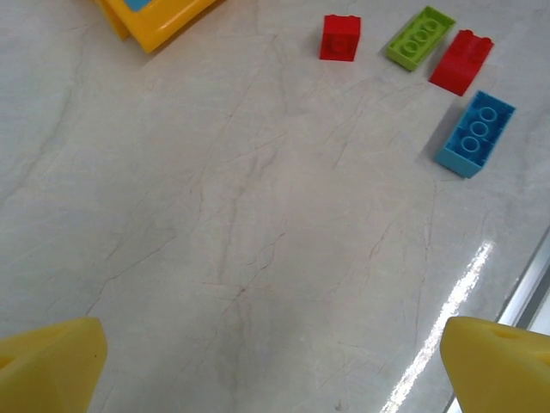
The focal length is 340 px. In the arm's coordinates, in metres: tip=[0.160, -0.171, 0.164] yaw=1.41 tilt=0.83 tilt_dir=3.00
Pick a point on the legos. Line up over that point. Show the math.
Legos: at (474, 133)
Going straight down, the gripper lands at: (278, 337)
Offset right in the image: about 0.153 m
Offset up in the image: about 0.142 m
Image right, in the arm's axes = (cos(yaw), sin(yaw)) = (cos(1.41), sin(1.41)) = (0.160, 0.987)
Image up, in the arm's axes = (-sin(yaw), cos(yaw)) = (-0.987, 0.160)
Move = offset right * image right + offset up * image up = 0.153 * (0.160, 0.987) + 0.142 * (-0.987, 0.160) = (-0.116, 0.174) m
New position = tip + move = (0.160, -0.171) + (-0.116, 0.174) = (0.044, 0.003) m
Distance to move = sqrt((-0.116)^2 + 0.174^2) = 0.209 m
Lined up to begin with (within 0.02 m)? 0.209 >= 0.02, so no
